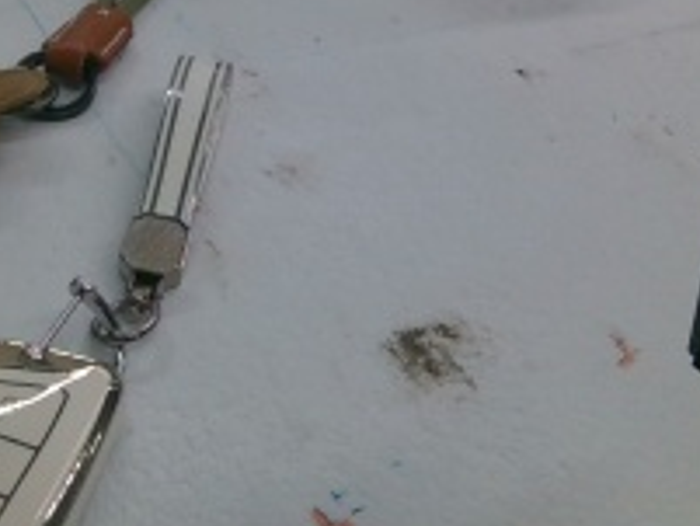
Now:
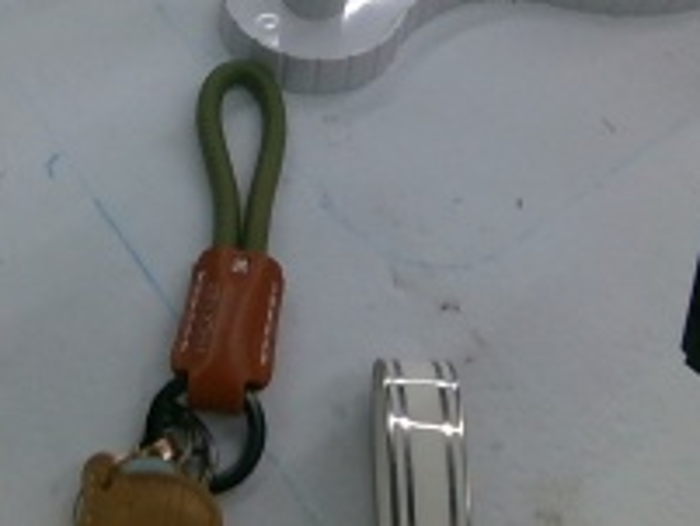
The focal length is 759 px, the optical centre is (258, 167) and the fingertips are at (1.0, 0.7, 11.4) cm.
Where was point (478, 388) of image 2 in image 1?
[256, 109]
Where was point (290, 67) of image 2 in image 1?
out of view
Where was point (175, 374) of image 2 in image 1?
[42, 53]
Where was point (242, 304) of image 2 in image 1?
[98, 26]
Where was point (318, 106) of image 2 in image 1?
out of view
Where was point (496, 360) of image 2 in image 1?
[274, 98]
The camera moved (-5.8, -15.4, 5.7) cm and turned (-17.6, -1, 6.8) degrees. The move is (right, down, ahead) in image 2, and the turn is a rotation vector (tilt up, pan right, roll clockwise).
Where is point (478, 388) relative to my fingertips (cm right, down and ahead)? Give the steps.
Match in image 1: (256, 109)
Lens distortion: small
Corrected for the turn = (256, 109) rotated by (17.6, 1, -6.8) degrees = (248, -139)
Parallax in y = -139 − 388 = -527 px
Pixels from centre = -139 − 167 = -306 px
Depth = (focal length × move down − pixels from centre × move ahead) / parallax = (759 × (-15.4) − (-306) × 5.7) / (-527) = (-11688.6 − (-1744.2)) / (-527) = -9944.4 / (-527) = 18.9 cm
Right of the camera = (x − centre x) × depth / focal length = (478 − 258) × 18.9 / 759 = 5.5 cm
Down from the camera = (y − centre y) × depth / focal length = (388 − 167) × 18.9 / 759 = 5.5 cm
Offset = (right, down, depth) − fingertips = (5.5, 5.5, 18.9) − (1.0, 0.7, 11.4) = (4.5, 4.8, 7.5) cm
Is that point where the fingertips would close? no
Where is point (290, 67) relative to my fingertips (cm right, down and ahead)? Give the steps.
Match in image 1: out of view, so can't triangulate
Estimated depth ≈ 22.9 cm
Right of the camera = (x − centre x) × depth / focal length = (290 − 258) × 22.9 / 759 = 1.0 cm
Down from the camera = (y − centre y) × depth / focal length = (67 − 167) × 22.9 / 759 = -3.0 cm
Offset = (right, down, depth) − fingertips = (1.0, -3.0, 22.9) − (1.0, 0.7, 11.4) = (0.0, -3.7, 11.5) cm
Is that point where the fingertips would close? no
